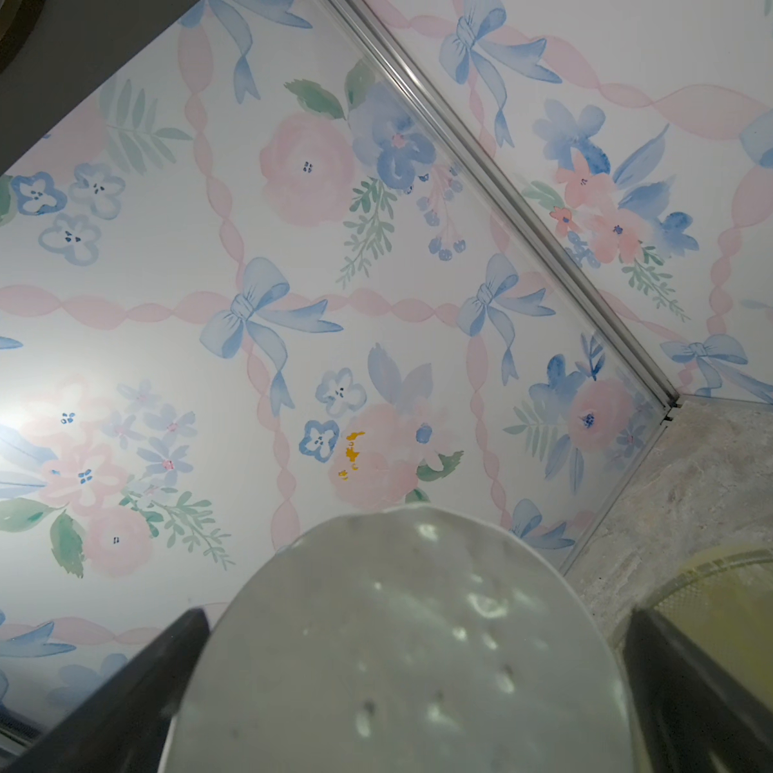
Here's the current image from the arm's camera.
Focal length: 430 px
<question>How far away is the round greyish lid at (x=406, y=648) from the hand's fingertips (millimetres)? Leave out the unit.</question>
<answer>20</answer>
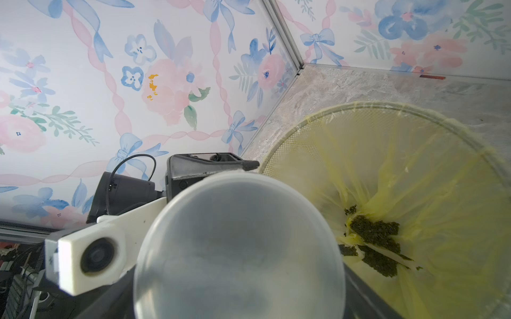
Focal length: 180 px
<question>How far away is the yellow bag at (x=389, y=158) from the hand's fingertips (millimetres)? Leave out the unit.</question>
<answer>260</answer>
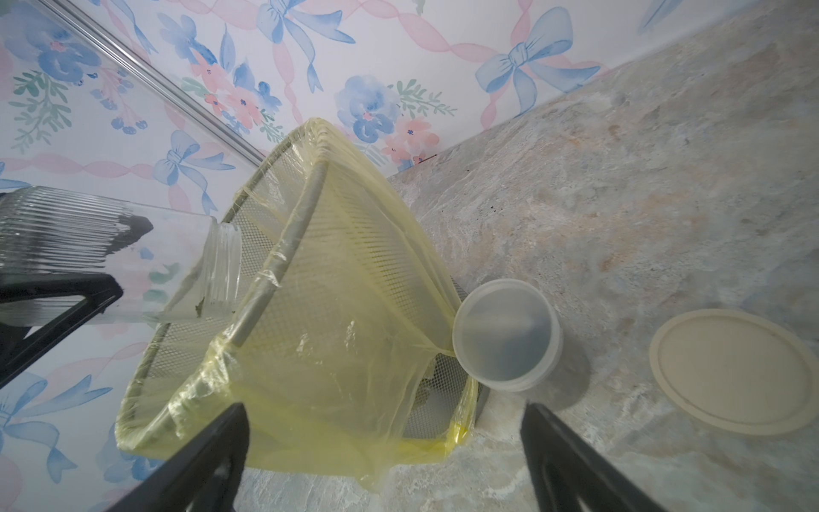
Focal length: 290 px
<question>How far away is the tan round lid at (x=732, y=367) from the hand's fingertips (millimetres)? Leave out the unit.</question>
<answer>267</answer>
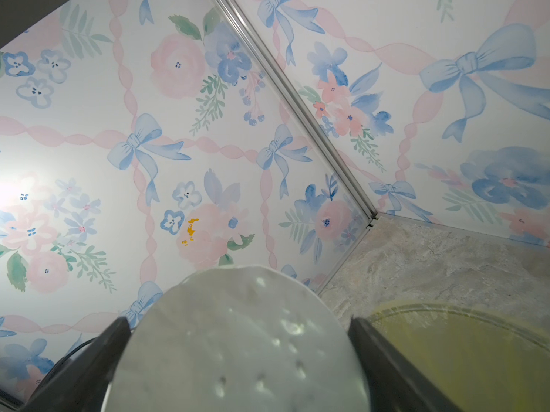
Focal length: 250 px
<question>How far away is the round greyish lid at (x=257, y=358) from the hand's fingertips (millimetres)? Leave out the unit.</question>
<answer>22</answer>
